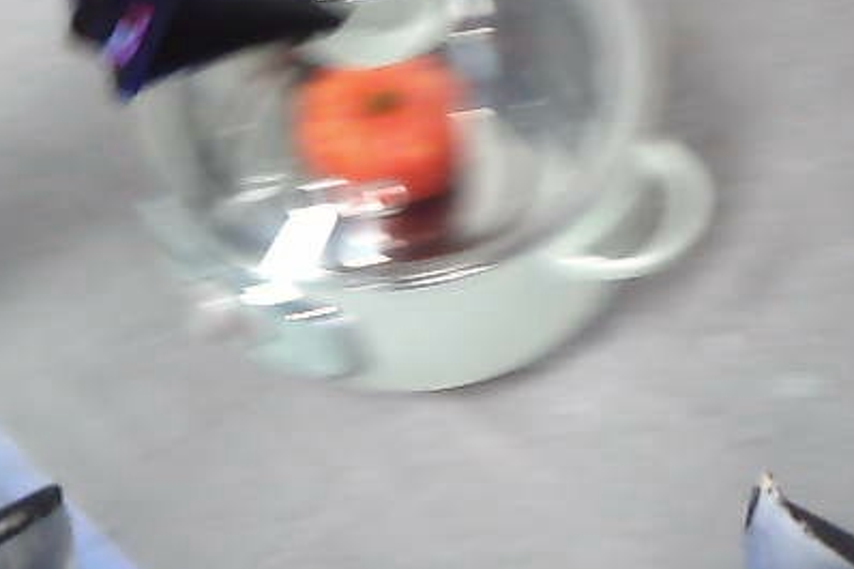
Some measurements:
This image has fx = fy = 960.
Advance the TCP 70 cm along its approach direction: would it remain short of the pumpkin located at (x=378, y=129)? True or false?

False.

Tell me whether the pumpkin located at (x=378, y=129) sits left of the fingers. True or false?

True.

